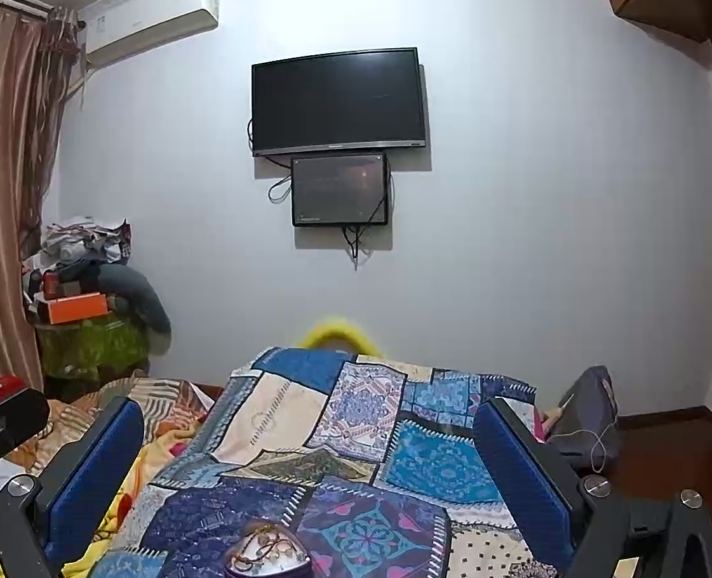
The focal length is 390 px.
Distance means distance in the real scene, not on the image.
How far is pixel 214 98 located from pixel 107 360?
4.420ft

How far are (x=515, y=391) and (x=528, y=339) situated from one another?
0.783 meters

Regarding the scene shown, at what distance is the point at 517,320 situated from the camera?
159.6 centimetres

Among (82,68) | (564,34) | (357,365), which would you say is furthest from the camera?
(82,68)

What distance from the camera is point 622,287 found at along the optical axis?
1490 millimetres

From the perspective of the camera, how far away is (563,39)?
1344 millimetres

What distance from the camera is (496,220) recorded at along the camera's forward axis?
1543 mm

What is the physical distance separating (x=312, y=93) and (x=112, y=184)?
1203 millimetres

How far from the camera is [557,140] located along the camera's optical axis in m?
1.441

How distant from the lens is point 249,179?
167.4 centimetres

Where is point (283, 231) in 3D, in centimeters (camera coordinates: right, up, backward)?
(-31.5, 25.1, -169.0)

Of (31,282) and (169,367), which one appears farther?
(169,367)

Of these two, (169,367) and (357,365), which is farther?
(169,367)

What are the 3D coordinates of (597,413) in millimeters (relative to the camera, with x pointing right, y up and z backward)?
(1017, -503, -1344)

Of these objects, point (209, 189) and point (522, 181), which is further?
point (209, 189)

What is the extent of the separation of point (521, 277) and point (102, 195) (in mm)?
2155

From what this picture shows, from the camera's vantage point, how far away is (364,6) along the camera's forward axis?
145.8 cm

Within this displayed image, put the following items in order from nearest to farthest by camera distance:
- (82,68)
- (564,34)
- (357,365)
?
(357,365)
(564,34)
(82,68)

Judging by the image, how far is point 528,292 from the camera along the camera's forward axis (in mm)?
1569

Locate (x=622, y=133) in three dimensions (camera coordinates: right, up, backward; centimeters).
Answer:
(123.2, 69.0, -137.6)

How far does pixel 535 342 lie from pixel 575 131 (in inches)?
36.89

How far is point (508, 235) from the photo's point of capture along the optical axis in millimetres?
1544

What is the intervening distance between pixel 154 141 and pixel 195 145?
0.265 m
